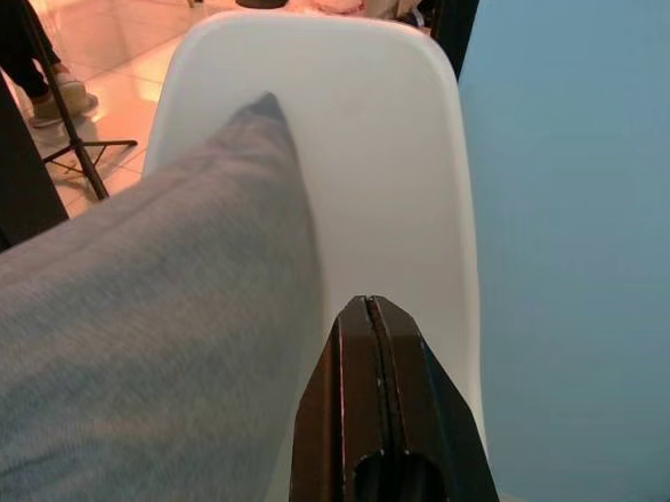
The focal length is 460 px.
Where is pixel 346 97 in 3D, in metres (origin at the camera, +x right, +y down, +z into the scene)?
(0.007, -0.101, 0.307)

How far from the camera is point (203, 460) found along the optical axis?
0.220 metres

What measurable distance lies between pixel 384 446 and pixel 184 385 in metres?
0.174

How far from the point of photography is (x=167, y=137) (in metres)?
0.352

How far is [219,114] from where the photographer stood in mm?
333

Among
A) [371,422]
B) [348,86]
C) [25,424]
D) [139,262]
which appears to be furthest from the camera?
[348,86]

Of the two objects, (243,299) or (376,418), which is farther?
(243,299)

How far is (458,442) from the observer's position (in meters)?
0.070

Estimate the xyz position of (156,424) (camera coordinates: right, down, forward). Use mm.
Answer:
(-77, 75, 201)

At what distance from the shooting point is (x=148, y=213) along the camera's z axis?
246 millimetres

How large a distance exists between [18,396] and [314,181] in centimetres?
22.5

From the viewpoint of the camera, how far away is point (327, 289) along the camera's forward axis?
0.374 m

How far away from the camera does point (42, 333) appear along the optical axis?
0.185 metres

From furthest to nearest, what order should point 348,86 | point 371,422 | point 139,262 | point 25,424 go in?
point 348,86, point 139,262, point 25,424, point 371,422

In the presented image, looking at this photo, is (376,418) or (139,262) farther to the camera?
(139,262)

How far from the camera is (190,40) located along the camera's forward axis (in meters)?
0.320

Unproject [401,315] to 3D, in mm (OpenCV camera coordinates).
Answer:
(13, 13, 92)

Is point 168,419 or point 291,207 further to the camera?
point 291,207

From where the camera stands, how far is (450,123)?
0.295m

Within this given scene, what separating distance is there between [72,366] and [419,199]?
0.756ft

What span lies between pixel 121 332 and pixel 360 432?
0.553 feet

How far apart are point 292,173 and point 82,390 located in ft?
0.641

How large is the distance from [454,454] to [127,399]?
0.552 ft
